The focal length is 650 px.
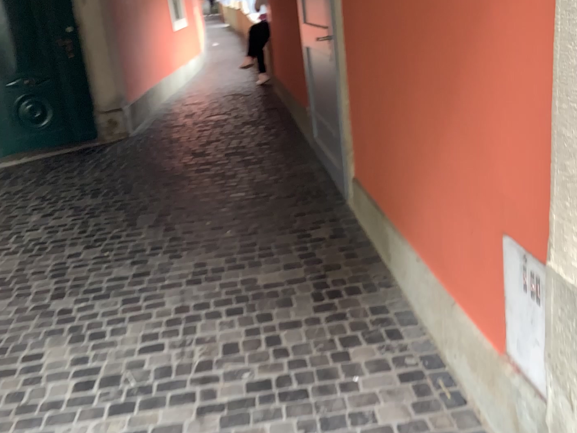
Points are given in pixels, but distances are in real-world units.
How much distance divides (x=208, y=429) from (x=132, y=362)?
1.97 feet

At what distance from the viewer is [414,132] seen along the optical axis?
2441 mm

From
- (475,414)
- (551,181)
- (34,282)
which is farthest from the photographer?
(34,282)

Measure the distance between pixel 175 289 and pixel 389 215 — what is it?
1161mm

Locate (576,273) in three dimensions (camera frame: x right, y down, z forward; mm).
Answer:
(596, 118, 1340)

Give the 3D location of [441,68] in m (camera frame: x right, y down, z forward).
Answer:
(0.48, -0.47, 2.04)

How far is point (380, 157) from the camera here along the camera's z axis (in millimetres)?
2974

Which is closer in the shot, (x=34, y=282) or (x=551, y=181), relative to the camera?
(x=551, y=181)

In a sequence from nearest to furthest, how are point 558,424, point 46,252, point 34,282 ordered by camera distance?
1. point 558,424
2. point 34,282
3. point 46,252

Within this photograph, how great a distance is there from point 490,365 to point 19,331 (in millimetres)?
2167

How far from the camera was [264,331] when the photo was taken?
285 centimetres

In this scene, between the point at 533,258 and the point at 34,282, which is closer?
the point at 533,258

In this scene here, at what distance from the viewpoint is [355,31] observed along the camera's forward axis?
10.1 ft

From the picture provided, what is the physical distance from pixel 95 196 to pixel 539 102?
13.2 feet

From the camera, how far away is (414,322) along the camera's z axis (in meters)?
2.76

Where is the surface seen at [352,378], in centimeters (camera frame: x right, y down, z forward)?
(24, 61, 247)

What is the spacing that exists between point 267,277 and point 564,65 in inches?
89.5

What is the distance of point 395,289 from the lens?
3.02m

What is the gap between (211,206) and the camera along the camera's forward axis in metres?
4.43

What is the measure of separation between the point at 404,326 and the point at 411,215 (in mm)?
483

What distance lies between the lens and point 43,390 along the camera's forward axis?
2608mm

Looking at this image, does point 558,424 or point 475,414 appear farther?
point 475,414

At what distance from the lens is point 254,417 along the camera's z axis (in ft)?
7.60
